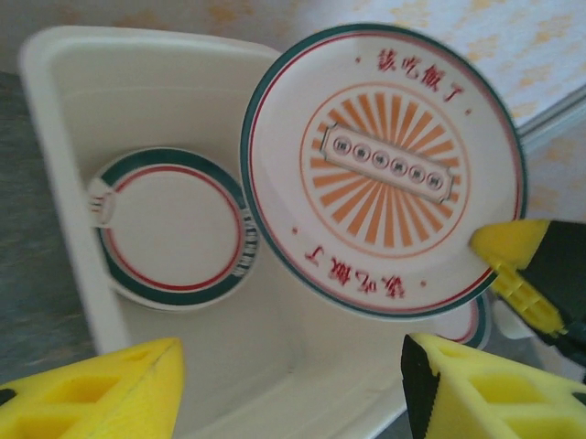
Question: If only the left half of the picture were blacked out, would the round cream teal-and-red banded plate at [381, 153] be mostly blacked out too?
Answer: No

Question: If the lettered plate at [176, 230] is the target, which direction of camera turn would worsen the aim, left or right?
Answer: Right

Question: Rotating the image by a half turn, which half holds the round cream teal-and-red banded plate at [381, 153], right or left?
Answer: Left

